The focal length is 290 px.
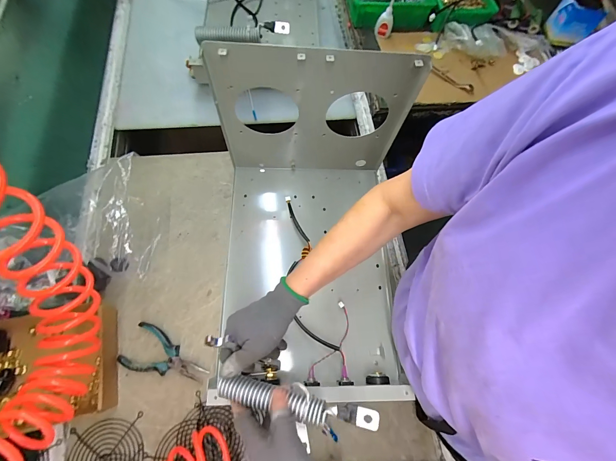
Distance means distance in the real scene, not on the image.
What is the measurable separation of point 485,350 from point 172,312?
20.44 inches

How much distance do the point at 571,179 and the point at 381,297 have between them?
43.1 centimetres

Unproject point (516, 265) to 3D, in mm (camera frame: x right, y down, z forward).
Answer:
(152, 26, 212)

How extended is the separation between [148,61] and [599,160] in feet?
3.002

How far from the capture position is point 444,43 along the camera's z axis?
842 millimetres

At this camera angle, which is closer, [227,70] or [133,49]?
[227,70]

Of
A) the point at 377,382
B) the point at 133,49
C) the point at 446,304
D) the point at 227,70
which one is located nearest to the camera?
the point at 446,304

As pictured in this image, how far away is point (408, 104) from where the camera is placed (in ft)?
1.622

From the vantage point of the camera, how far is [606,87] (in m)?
0.169

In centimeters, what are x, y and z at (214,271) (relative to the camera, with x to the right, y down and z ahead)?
(-19.1, 8.3, 59.1)

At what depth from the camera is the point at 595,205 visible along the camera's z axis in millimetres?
173

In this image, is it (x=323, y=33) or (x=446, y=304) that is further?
(x=323, y=33)

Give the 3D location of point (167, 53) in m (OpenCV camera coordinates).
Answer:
(-0.372, -0.469, 0.770)

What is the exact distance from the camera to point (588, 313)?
176 millimetres

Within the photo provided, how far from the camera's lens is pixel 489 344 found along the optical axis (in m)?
0.232

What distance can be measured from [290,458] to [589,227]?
337mm

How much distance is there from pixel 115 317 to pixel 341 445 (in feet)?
1.513

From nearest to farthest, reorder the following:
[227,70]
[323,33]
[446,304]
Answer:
[446,304] < [227,70] < [323,33]

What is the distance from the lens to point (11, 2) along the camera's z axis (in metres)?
0.874

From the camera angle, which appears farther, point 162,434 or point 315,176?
point 315,176

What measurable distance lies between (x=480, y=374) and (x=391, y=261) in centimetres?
39.1

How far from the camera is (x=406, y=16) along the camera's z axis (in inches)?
32.49

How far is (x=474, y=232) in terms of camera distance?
0.833ft
